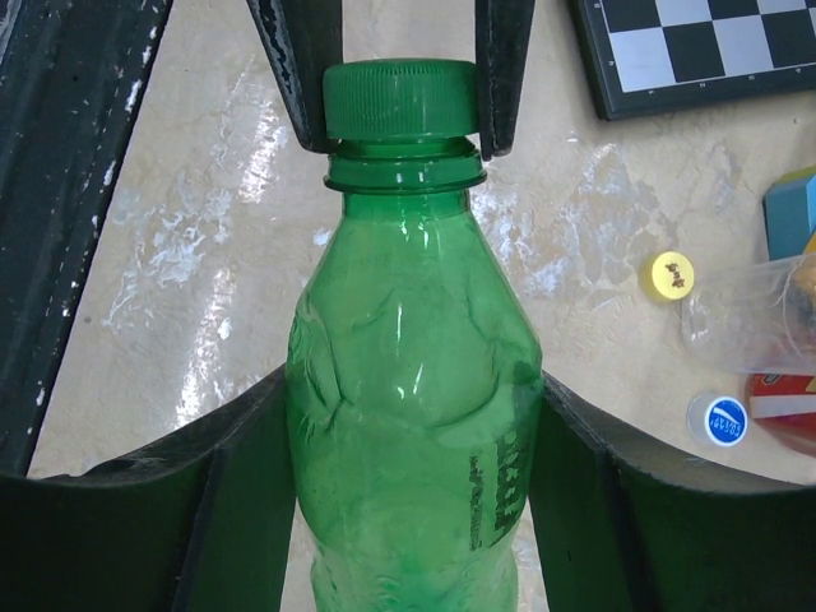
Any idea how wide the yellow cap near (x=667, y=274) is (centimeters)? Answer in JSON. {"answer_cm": 3.2}
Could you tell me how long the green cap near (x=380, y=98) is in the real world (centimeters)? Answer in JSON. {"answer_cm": 2.7}
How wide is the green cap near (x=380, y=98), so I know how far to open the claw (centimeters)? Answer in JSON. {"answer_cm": 1.3}
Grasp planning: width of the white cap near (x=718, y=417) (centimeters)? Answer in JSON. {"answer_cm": 3.3}
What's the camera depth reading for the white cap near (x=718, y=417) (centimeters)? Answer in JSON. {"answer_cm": 29.0}
